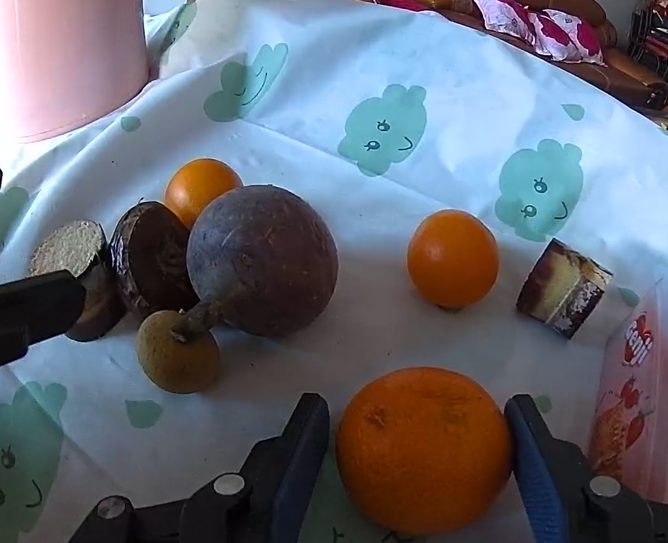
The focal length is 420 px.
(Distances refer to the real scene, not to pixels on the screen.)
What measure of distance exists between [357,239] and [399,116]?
0.303 feet

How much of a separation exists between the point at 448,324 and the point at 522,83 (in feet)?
0.512

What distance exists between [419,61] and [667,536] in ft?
0.840

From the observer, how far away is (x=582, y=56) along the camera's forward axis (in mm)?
2108

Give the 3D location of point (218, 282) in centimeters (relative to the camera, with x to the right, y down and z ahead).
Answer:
(-3.4, 0.3, 11.8)

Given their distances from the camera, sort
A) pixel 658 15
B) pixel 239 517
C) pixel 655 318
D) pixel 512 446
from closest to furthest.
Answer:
pixel 239 517 → pixel 512 446 → pixel 655 318 → pixel 658 15

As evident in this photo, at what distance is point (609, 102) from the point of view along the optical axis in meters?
0.197

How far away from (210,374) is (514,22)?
7.802 ft

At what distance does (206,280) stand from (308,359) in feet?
0.147

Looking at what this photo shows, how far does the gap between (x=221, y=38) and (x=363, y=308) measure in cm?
22.3

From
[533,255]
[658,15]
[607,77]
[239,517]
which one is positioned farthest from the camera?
[658,15]

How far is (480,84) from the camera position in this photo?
21.7 centimetres

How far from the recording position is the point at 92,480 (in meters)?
0.103

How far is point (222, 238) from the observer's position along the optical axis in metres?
0.118

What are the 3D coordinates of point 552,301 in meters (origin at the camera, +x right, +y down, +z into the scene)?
(0.082, 0.011, 0.142)

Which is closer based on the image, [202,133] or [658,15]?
[202,133]

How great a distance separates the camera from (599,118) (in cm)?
19.3

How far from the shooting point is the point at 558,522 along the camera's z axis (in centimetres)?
5.9

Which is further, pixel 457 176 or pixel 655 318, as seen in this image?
pixel 457 176

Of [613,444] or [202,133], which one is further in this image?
[202,133]

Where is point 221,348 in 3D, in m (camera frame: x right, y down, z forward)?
(-0.040, 0.026, 0.140)

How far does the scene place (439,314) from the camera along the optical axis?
0.517 ft

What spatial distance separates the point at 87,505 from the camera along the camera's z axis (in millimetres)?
97
